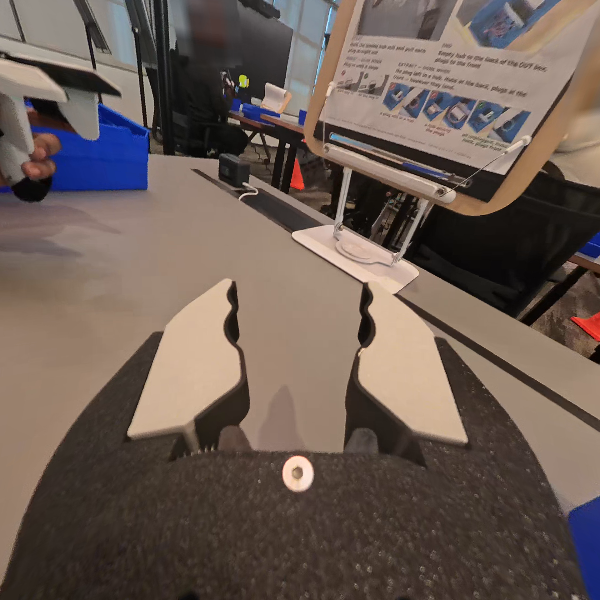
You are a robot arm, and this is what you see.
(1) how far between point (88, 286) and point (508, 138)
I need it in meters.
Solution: 0.490 m
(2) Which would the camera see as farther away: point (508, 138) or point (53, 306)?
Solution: point (508, 138)
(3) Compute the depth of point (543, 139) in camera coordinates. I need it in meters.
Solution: 0.274 m
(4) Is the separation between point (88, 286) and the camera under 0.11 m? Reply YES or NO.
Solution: NO
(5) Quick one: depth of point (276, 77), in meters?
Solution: 4.071 m
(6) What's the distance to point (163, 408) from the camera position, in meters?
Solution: 0.064 m
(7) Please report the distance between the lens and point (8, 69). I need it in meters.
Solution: 0.173 m
